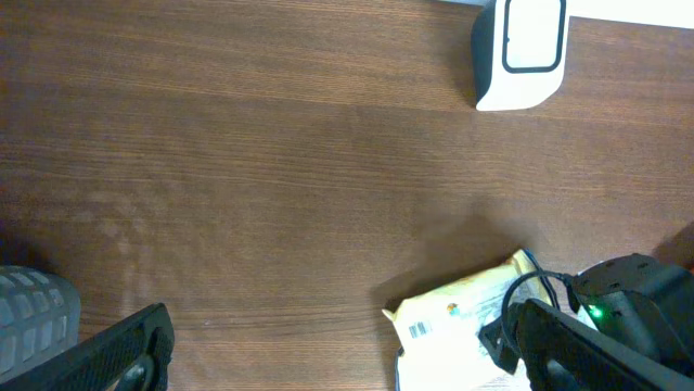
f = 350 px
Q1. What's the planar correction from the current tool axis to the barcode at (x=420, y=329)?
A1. right: 8.0 cm; down: 23.5 cm

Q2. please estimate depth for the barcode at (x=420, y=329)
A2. 39.4 cm

